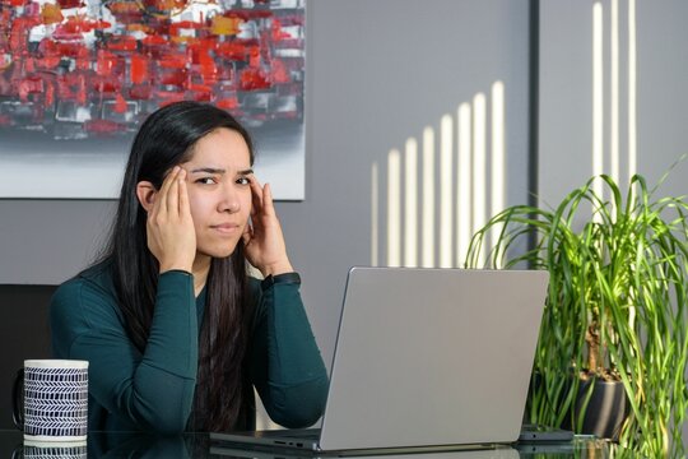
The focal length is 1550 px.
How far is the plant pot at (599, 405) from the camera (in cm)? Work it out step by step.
Opposite edges: (615, 379), (594, 435)
Physical size ≈ 12.7 cm
Apparent size = √((615 − 594)² + (435 − 379)²) = 60 px
Depth = focal length × physical size / apparent size = 1550 × 12.7 / 60 = 328.1 cm
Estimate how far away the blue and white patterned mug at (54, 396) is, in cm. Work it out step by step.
Opposite edges: (50, 358), (50, 443)
Physical size ≈ 10.9 cm
Apparent size = 443 − 358 = 85 px
Depth = focal length × physical size / apparent size = 1550 × 10.9 / 85 = 198.8 cm
